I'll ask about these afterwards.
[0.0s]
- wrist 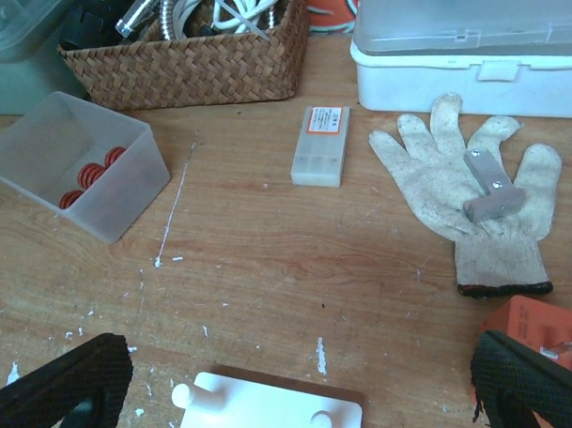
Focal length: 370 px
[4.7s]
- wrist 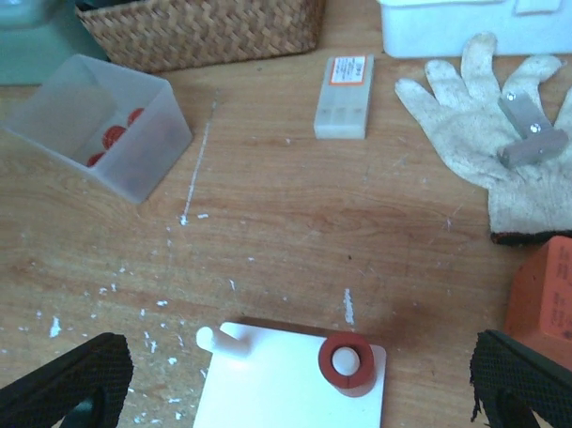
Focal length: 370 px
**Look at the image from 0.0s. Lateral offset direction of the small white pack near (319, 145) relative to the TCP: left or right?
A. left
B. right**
B.

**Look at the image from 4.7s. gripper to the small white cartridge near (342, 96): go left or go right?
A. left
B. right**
B.

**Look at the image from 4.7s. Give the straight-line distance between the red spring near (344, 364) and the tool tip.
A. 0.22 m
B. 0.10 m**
B.

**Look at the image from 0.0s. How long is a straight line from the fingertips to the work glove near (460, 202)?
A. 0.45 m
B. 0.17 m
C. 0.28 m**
C.

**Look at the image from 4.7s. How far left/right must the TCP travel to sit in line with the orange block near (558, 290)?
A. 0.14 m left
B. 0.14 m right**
B.

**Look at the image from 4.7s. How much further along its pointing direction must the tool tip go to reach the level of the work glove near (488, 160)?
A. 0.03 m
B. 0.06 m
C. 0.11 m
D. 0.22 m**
D.

